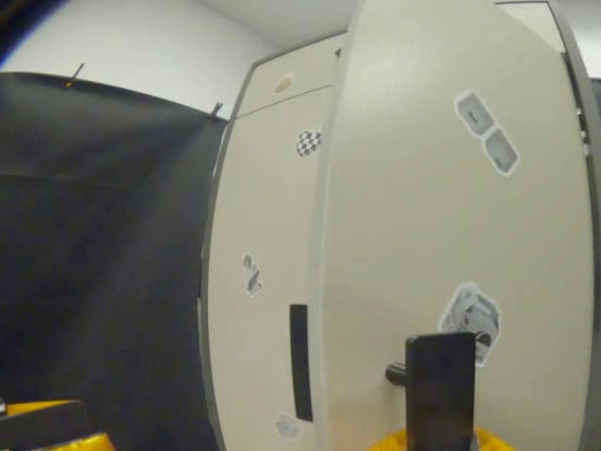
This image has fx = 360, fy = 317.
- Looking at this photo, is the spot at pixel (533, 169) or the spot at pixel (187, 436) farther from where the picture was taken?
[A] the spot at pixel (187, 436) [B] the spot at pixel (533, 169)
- A
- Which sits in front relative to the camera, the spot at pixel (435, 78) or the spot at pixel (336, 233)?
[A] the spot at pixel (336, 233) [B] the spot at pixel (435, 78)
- A
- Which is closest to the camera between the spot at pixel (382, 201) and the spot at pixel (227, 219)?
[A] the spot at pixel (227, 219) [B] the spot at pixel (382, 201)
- B
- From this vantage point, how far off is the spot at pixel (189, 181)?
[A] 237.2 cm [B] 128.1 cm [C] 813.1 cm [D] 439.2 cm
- B
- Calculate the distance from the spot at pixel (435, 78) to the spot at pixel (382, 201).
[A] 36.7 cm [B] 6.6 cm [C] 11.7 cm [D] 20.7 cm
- C
